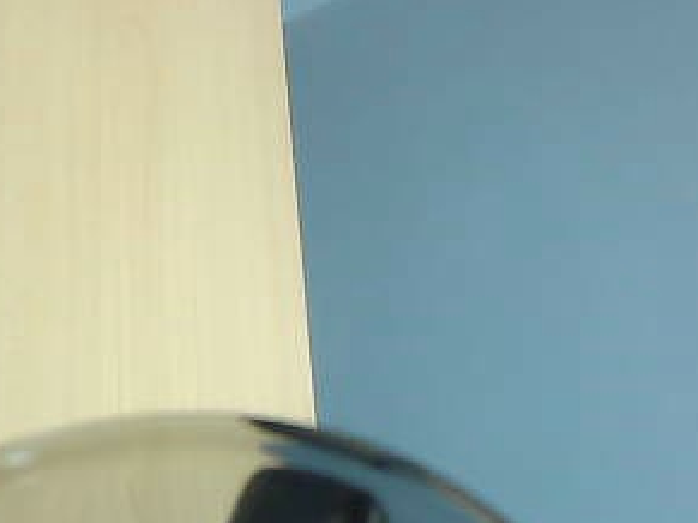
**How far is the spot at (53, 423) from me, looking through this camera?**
0.47 m.

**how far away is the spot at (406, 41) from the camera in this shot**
2.50 m.

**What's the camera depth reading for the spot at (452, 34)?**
2.43 m.

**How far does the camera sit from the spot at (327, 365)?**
2.08 m.

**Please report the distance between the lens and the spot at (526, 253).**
1.99 m.

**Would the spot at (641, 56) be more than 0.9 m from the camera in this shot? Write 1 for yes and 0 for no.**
1

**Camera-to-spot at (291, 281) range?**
0.75 m.

